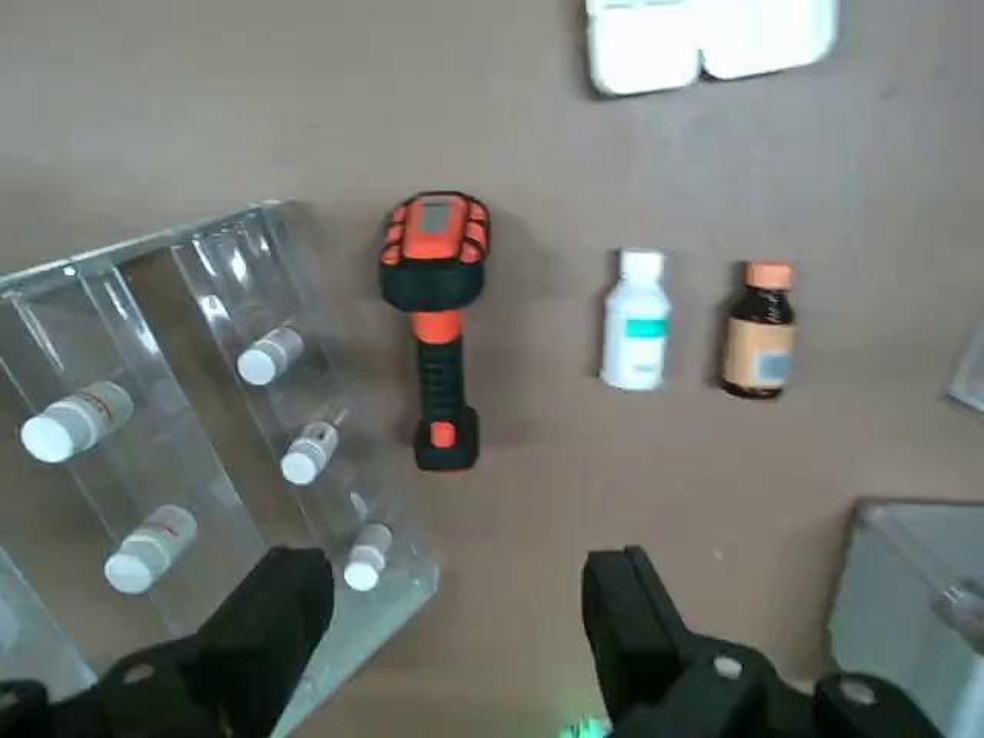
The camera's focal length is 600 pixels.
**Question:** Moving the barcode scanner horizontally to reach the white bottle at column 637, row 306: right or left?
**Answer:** Right

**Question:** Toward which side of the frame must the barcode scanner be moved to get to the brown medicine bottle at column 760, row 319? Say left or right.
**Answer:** Right

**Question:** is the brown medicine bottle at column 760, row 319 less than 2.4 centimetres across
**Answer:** No

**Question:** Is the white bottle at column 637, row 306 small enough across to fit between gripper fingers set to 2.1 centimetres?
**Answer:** No

